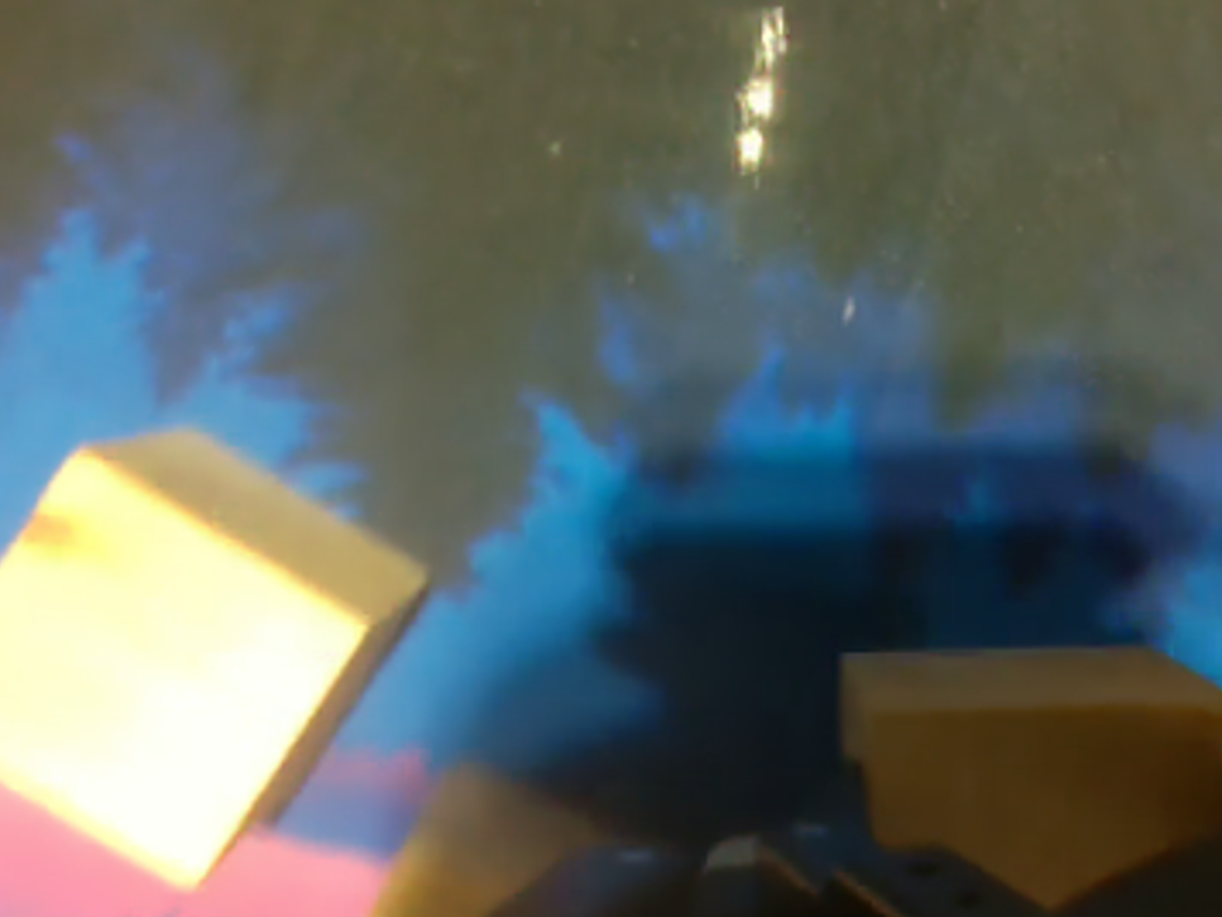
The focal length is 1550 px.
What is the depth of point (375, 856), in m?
0.285
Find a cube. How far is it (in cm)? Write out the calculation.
Location: (187, 619)
Edges: (64, 818), (272, 474)
Apparent size = √((272 − 64)² + (818 − 474)²) = 402 px
Actual size ≈ 6.4 cm
Depth = focal length × actual size ÷ apparent size = 1550 × 6.4 ÷ 402 = 24.7 cm
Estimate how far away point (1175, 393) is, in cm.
28.0
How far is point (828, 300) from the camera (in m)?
0.276
